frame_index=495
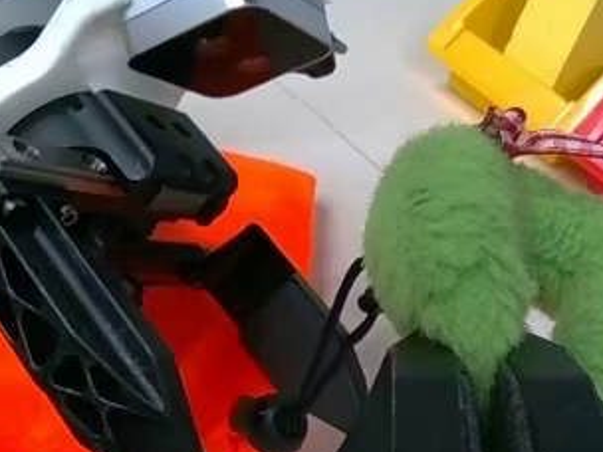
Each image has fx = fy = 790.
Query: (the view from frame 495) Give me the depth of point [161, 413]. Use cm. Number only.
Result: 15.9
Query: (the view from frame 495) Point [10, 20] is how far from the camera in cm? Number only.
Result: 22.8
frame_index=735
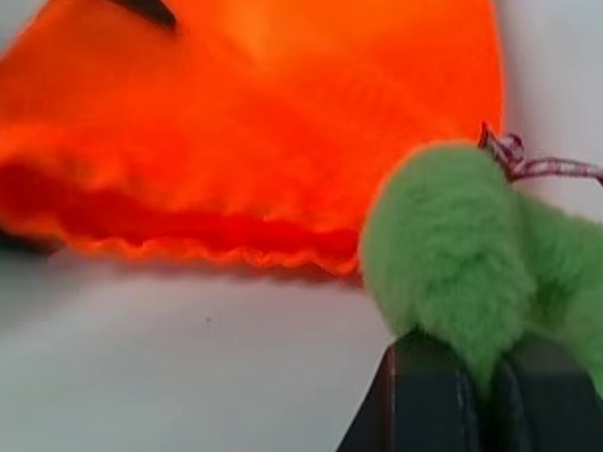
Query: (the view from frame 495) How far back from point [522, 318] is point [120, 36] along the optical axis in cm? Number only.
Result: 11.0
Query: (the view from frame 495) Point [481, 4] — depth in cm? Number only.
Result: 50.3
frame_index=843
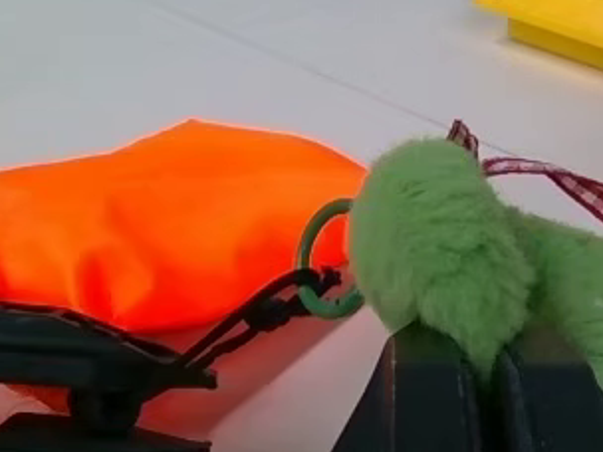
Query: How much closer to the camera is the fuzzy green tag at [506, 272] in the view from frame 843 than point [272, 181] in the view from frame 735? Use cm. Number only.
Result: 11.1
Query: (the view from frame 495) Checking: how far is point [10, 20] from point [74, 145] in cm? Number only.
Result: 5.4
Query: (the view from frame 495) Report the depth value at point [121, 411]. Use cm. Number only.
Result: 16.6
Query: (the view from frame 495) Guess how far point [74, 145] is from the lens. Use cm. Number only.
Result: 19.7
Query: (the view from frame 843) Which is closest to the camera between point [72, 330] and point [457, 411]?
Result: point [457, 411]
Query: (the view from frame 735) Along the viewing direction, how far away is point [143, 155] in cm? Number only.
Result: 19.4
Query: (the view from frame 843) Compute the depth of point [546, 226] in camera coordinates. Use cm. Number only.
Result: 11.0
